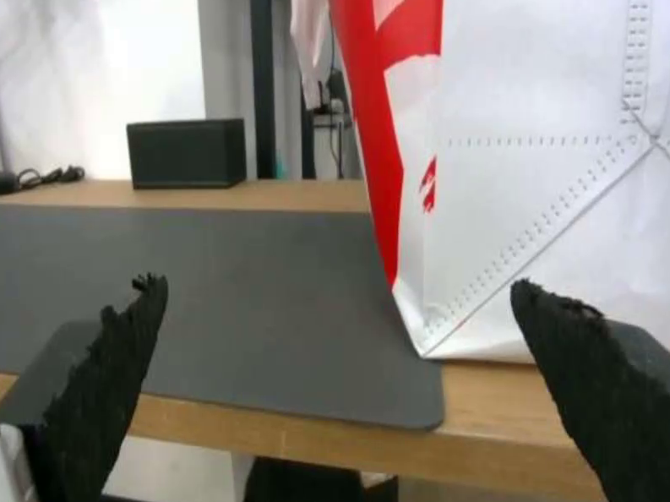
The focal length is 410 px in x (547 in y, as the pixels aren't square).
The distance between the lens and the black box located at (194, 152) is 77.5 centimeters.
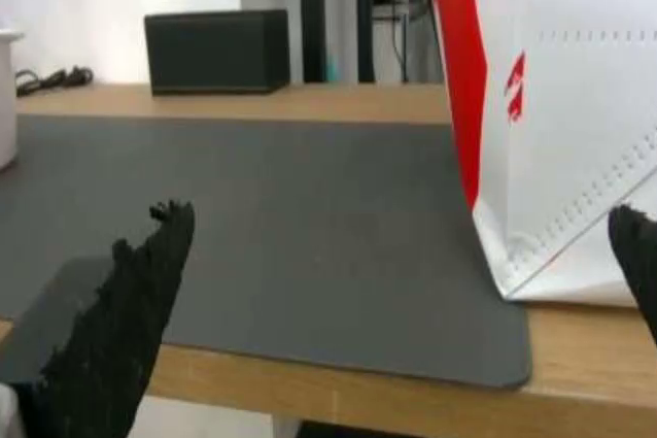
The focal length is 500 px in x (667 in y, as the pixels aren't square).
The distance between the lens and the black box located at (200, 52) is 78.2 centimeters.
